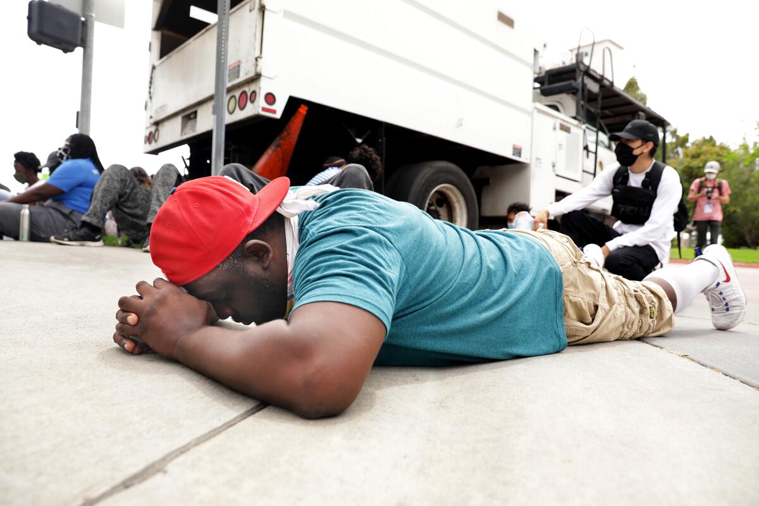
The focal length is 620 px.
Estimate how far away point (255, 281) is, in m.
1.252
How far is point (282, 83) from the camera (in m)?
2.680
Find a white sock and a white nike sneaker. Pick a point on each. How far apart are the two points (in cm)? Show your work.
White sock: at (687, 281), depth: about 187.7 cm
White nike sneaker: at (724, 290), depth: about 200.3 cm
Offset across the image: about 18.5 cm
Depth offset = 200.3 - 187.7 = 12.6 cm
Straight-line distance = sqrt(offset across the image^2 + depth offset^2) = sqrt(18.5^2 + 12.6^2) = 22.4 cm
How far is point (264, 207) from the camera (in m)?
1.252
